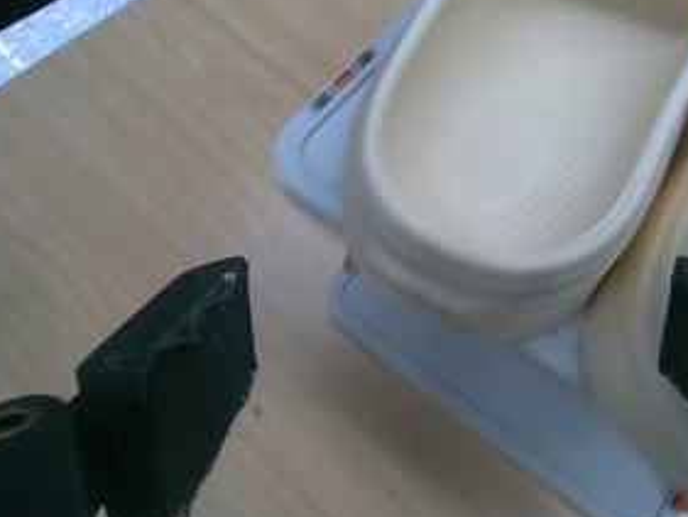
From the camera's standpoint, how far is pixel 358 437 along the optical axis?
0.32 meters

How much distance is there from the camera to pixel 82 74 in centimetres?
44.9

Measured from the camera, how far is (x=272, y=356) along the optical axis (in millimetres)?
343

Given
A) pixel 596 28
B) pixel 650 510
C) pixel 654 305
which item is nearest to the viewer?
pixel 654 305

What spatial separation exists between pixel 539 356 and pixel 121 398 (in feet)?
0.40

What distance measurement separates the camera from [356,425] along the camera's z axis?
32.1 centimetres

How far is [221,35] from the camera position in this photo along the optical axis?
1.478ft

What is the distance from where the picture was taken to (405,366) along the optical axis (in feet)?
1.07

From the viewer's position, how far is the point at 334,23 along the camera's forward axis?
44.5 cm

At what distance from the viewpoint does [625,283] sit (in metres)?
0.14

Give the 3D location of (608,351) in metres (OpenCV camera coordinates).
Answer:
(0.073, 0.026, 0.139)

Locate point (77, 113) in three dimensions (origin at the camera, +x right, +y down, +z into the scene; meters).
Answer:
(-0.202, -0.111, 0.433)

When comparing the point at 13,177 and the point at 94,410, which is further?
the point at 13,177

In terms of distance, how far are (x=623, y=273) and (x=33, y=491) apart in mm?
136

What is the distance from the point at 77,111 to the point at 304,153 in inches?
12.47

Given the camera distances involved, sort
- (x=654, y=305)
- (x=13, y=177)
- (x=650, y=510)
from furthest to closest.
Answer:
(x=13, y=177), (x=650, y=510), (x=654, y=305)

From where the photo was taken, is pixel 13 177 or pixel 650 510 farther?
pixel 13 177

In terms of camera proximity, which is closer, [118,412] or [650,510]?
[118,412]

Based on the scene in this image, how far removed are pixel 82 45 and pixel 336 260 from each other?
29.0 centimetres

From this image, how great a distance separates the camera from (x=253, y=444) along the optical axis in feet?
1.06

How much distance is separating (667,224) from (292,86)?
0.34 metres

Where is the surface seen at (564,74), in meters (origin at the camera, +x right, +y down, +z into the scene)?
(0.073, -0.061, 0.167)

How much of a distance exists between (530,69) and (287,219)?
0.23 metres
